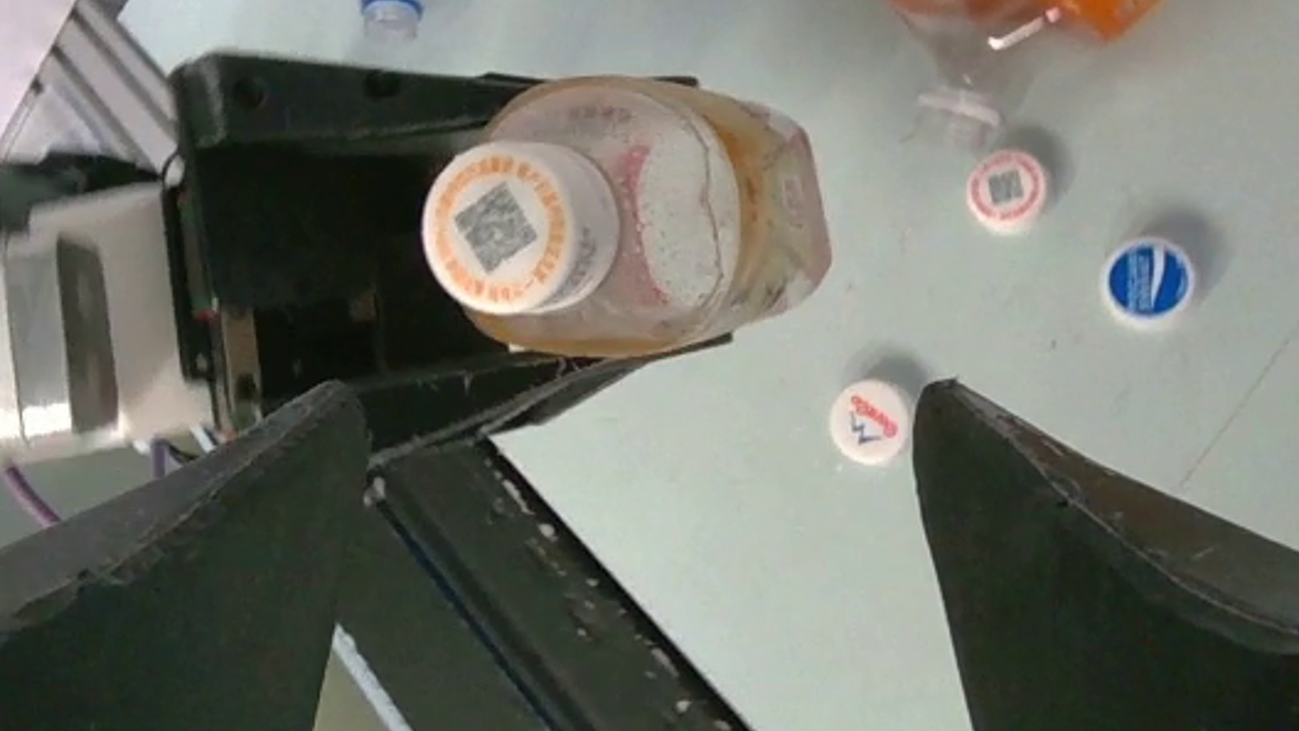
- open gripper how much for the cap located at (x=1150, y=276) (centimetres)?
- 3.0 centimeters
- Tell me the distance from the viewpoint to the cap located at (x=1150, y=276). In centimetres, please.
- 34.9 centimeters
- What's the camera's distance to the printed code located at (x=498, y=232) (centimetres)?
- 18.0 centimeters
